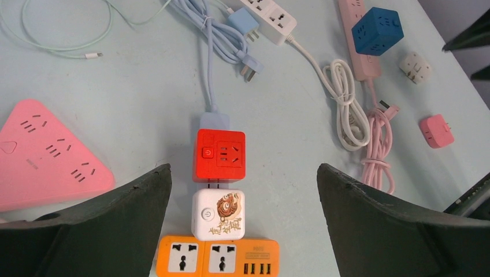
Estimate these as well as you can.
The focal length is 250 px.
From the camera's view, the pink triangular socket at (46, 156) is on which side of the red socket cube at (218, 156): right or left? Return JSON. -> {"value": "left"}
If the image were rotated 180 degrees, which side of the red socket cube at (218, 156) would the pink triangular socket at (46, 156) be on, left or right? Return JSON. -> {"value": "right"}
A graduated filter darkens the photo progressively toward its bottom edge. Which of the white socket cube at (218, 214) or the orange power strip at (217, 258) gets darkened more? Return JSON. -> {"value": "the orange power strip"}
